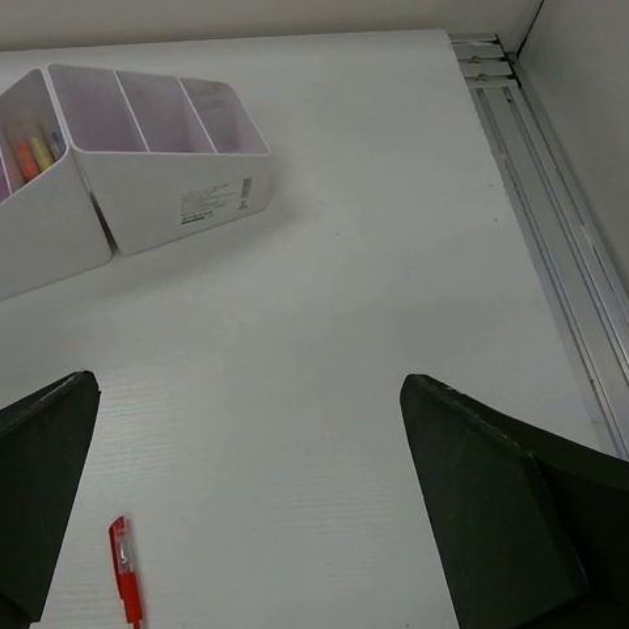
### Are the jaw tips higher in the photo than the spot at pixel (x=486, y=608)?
Yep

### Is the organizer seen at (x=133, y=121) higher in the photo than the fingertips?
Yep

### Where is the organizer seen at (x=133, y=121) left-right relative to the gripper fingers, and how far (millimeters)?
86 to the left

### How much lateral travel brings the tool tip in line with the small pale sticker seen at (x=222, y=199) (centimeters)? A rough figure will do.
2 to the left

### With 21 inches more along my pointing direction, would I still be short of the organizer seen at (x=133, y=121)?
Nope

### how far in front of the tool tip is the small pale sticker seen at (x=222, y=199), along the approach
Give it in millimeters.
278

